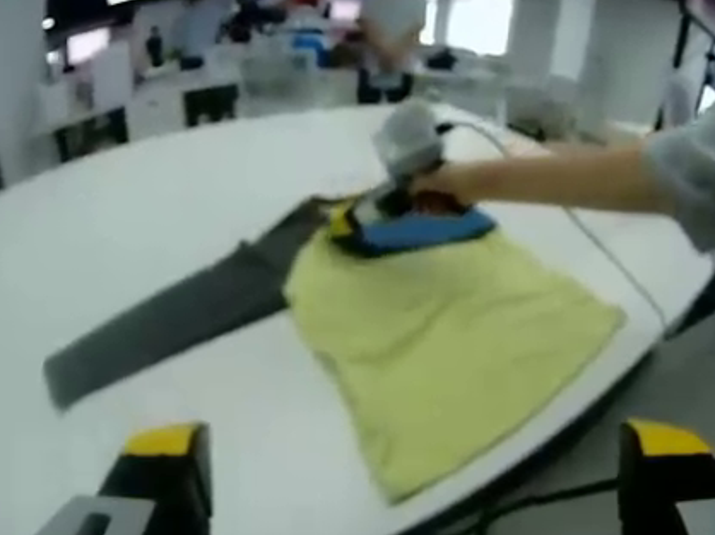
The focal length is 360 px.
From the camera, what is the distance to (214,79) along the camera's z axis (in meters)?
2.005

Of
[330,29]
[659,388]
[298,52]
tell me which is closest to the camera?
[659,388]

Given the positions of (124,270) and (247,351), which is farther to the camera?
(124,270)

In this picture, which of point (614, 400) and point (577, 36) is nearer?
point (614, 400)

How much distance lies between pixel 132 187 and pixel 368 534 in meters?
0.780

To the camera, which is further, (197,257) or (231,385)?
(197,257)

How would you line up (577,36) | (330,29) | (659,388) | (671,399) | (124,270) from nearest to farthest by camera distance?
(671,399), (659,388), (124,270), (577,36), (330,29)

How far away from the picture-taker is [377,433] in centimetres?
27.4

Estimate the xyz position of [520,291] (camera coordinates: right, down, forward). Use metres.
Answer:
(0.206, 0.030, 0.429)

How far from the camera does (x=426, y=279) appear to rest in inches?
17.54

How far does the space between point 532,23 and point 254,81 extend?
3.676m

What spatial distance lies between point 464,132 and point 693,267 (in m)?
0.761

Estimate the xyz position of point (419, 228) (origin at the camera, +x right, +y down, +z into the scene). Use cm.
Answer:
(9.3, -5.9, 53.8)

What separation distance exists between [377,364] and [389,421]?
5.9 centimetres

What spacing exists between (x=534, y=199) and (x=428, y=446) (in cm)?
25.0

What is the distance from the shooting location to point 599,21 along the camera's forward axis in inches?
132.69

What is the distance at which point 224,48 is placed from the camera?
6.217ft

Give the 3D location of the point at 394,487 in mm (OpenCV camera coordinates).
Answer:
(22, 166, 238)

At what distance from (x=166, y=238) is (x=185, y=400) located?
308mm

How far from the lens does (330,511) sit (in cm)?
22.6

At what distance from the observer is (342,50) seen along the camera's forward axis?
91.28 inches

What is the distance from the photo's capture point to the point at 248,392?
31.3 cm

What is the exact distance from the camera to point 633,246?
0.533 metres
